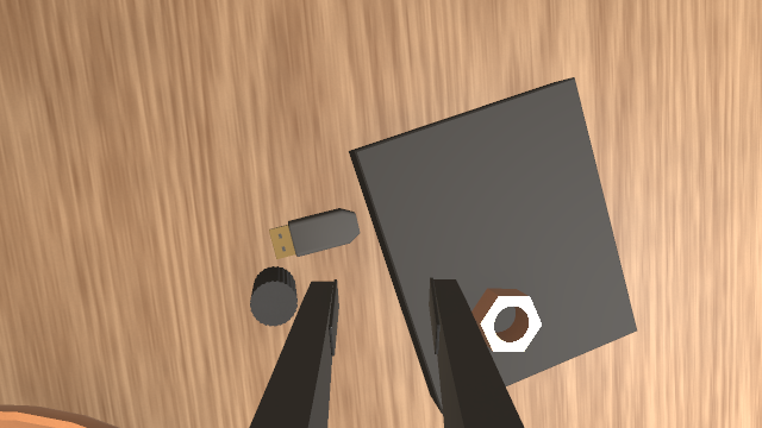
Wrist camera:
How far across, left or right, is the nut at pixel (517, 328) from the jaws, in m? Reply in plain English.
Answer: Maybe 0.063 metres right.
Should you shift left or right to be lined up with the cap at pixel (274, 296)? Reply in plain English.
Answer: Going by the photo, left.
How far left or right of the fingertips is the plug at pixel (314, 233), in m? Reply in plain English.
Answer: Should be 0.030 metres left.
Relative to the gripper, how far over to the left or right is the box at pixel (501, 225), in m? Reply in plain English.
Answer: Probably 0.056 metres right.
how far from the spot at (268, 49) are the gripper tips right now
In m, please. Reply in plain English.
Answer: I estimate 0.137 metres.
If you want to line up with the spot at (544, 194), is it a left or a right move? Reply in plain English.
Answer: The answer is right.
